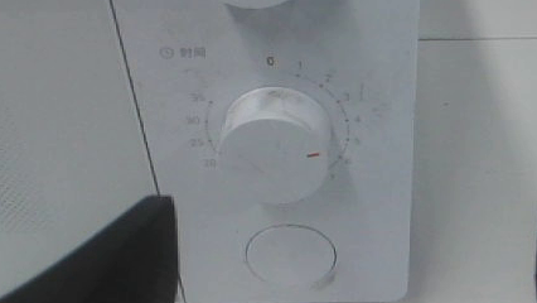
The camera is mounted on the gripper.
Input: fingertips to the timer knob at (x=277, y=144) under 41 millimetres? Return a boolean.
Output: False
